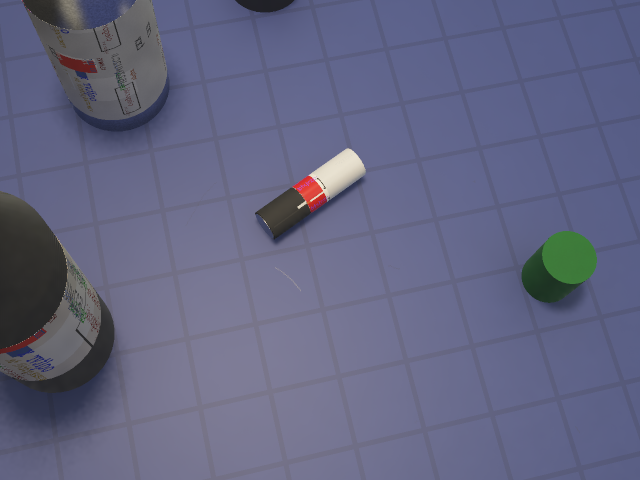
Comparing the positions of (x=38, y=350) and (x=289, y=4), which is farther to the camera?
(x=289, y=4)

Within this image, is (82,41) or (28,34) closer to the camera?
(82,41)

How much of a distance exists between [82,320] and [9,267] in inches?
3.37

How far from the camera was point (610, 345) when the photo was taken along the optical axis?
18.95 inches

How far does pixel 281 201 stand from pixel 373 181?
2.34 inches

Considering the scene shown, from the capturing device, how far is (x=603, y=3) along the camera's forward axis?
21.68 inches

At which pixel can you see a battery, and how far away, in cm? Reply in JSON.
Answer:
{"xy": [310, 193], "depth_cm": 48.0}

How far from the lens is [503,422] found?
1.525ft

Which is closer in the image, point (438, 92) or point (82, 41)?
point (82, 41)

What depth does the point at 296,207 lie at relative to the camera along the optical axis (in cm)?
47.8

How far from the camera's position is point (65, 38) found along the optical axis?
41.0 cm

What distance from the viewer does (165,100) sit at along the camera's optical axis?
1.678 feet

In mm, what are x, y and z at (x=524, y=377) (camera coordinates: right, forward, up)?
(111, 473, -74)

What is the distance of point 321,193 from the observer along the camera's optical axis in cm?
48.2

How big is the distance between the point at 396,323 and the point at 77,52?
0.217 metres

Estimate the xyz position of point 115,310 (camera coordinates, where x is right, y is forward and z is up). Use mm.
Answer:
(-111, 472, -38)

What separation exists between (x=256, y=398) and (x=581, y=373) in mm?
177

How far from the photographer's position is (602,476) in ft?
1.505
